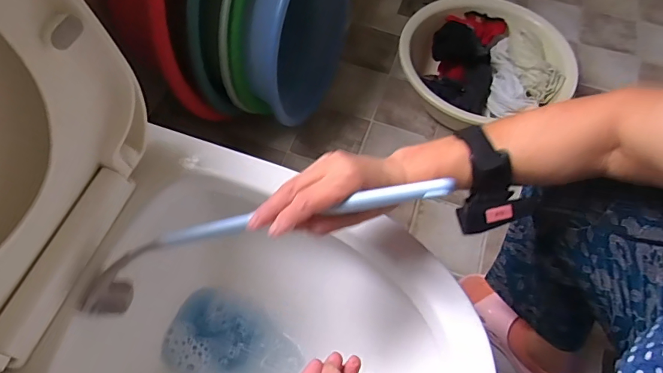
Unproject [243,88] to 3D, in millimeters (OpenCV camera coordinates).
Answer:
(-167, -185, 871)

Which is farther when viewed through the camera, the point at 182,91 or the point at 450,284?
the point at 182,91

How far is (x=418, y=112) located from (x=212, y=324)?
0.691 meters

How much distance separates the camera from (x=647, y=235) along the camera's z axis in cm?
46.5

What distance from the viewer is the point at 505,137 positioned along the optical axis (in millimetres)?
420

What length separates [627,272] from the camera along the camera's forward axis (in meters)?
0.482

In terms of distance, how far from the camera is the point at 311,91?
3.145ft

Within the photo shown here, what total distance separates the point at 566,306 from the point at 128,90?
600 mm

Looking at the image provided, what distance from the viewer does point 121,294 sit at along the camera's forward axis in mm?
500

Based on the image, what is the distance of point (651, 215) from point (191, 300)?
0.550m

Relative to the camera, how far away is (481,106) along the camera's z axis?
3.498 feet

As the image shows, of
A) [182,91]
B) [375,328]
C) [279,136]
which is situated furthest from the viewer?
[279,136]

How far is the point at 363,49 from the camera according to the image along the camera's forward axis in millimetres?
1139

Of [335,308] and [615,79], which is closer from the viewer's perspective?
[335,308]

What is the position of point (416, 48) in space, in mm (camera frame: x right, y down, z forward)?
(209, -339, 1123)

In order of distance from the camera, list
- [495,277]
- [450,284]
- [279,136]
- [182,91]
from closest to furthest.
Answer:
[450,284], [495,277], [182,91], [279,136]

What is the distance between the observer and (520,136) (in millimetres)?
413

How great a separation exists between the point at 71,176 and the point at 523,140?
0.423 m

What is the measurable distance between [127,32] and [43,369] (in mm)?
600

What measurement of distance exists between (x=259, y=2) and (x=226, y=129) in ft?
1.013

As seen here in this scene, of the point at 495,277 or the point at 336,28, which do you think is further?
the point at 336,28

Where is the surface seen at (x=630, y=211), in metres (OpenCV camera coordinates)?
(0.306, 0.025, 0.470)

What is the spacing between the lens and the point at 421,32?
43.37 inches
